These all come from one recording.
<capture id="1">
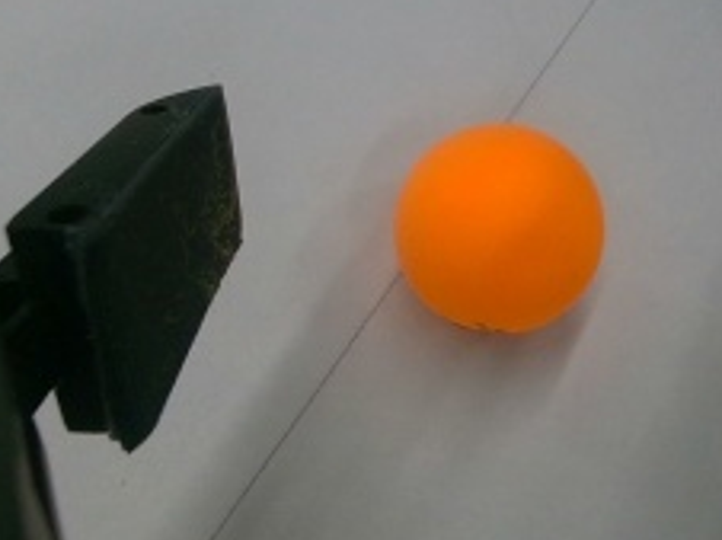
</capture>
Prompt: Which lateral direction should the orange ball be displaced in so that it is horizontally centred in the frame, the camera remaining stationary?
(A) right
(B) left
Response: B

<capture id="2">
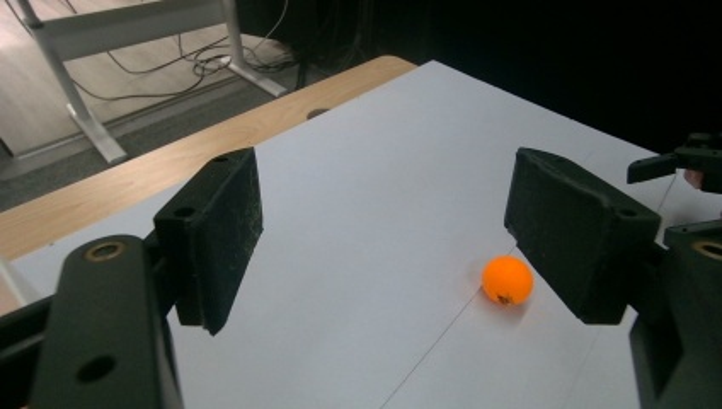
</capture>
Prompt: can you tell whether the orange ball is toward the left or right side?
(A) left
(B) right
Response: B

